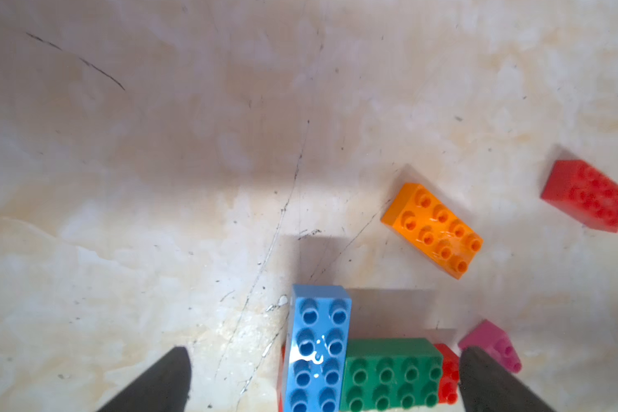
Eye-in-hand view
Input: How far must the jaws travel forward to reach the level of the spare red brick at (x=588, y=195) in inches? No need to be exact. Tell me briefly.
Output: Around 5 in forward.
Input: how far away is the orange brick at (x=433, y=229) from the camera in this shot
(Unit: inches) No need to be exact. Tell me briefly.
Output: Approximately 7 in.
Input: Give the horizontal offset in the image from the fingertips to the spare red brick at (x=588, y=195). (Unit: inches) No need to be exact. Tell me briefly.
Output: Maybe 8 in right.
Input: Operator check: the green brick at (x=393, y=375) left or right of TCP? Tell me briefly.
Output: The green brick at (x=393, y=375)? right.
Input: Could you estimate how far the blue brick at (x=316, y=326) is from the fingertips of the gripper in inches? No need to be exact. Tell me briefly.
Output: Looks like 2 in.
Input: Would moving the gripper 0.8 in in its pointing direction leave it still before the green brick at (x=393, y=375)? (Y/N)
Output: Y
Input: camera image wise should i go up or down to be aiming at the green brick at (x=393, y=375)
Answer in a sentence.
Output: Move down in the image.
